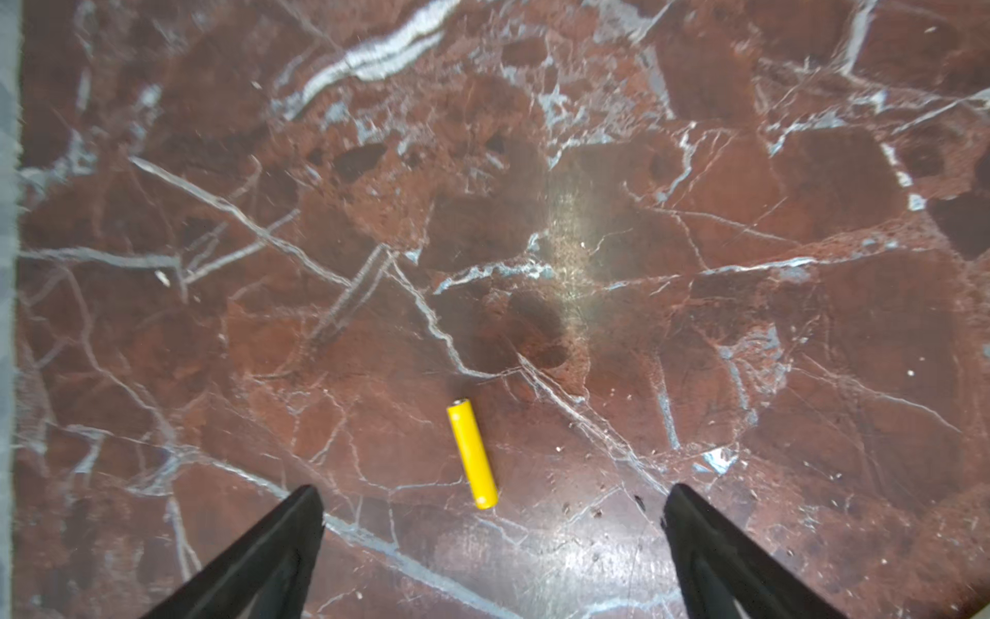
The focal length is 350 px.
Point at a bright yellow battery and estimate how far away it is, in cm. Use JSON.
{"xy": [462, 413], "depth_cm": 15.5}
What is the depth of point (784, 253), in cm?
14.1
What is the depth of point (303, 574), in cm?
8.9
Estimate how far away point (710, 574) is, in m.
0.078
